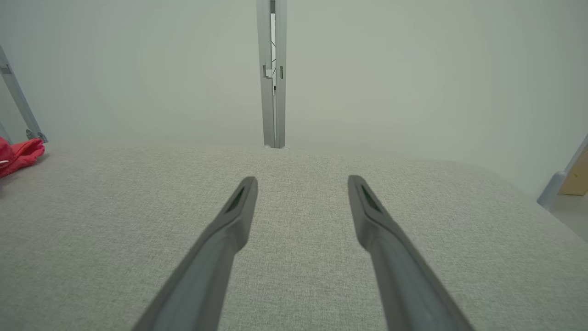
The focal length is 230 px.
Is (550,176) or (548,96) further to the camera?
(550,176)

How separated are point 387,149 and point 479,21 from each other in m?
0.41

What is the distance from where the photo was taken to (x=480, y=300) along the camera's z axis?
20.6 centimetres

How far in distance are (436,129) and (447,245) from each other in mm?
554

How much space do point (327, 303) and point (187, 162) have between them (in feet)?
1.07

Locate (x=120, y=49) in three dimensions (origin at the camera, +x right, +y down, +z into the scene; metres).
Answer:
(-0.553, -0.365, 0.703)

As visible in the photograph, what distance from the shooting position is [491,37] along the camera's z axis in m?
0.57

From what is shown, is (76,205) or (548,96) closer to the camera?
(76,205)

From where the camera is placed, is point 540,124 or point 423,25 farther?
point 540,124

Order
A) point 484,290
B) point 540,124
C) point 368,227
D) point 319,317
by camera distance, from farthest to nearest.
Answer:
point 540,124, point 484,290, point 319,317, point 368,227

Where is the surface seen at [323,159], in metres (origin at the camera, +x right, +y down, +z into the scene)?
(0.057, -0.010, 0.443)

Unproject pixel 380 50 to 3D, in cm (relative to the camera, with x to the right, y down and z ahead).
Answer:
(23.8, -31.5, 62.3)

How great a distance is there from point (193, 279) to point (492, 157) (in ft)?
3.10

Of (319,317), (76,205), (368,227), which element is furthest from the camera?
(76,205)

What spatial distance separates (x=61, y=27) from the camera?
68.6 cm

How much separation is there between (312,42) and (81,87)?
83.2 cm

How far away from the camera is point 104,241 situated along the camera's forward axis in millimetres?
246

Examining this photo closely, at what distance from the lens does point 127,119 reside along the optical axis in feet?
2.70

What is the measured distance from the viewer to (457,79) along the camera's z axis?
0.63 metres

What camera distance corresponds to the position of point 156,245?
0.24 m

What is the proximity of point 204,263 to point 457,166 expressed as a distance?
20.52 inches

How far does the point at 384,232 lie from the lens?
0.08 metres

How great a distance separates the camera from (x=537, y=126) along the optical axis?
65.6 cm
